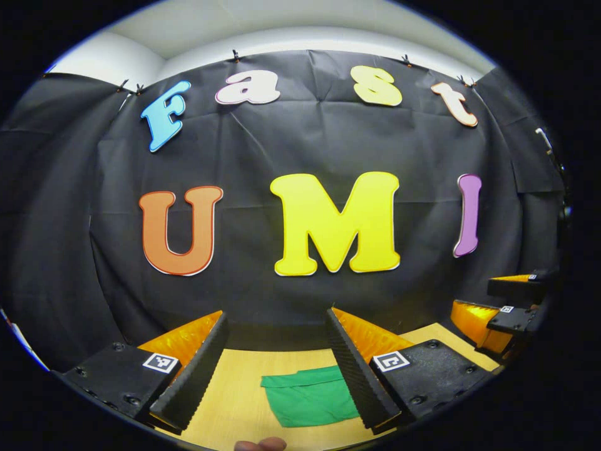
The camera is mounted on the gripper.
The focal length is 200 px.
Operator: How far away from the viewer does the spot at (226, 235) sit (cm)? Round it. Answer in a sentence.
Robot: That's 46 centimeters.
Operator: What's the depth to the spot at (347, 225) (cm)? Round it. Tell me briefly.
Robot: Depth: 48 centimeters.
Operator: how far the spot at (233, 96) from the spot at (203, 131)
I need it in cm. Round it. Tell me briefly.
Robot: Roughly 16 centimeters.
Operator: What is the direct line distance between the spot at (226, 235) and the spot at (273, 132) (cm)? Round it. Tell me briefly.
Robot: Around 32 centimeters.
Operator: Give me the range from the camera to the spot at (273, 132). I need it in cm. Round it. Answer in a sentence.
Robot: Its depth is about 47 centimeters.
